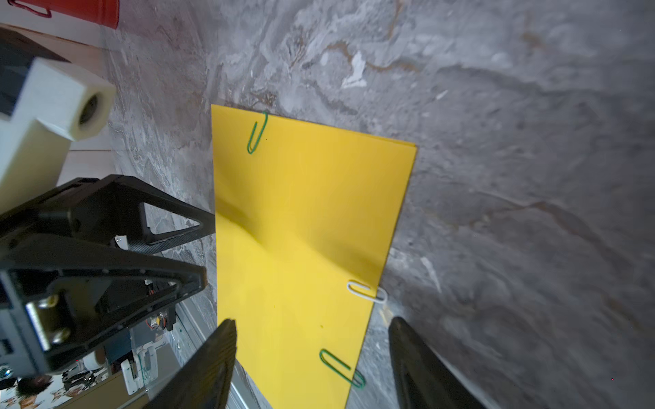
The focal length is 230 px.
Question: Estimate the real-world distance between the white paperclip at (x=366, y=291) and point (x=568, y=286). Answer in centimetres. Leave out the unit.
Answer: 6.9

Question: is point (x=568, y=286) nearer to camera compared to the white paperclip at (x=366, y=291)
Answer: yes

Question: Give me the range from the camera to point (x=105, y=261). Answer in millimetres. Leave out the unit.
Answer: 112

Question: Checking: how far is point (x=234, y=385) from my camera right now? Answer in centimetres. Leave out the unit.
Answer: 24.5

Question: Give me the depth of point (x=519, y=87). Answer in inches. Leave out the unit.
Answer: 2.6

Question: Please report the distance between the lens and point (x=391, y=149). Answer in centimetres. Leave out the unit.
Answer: 9.4

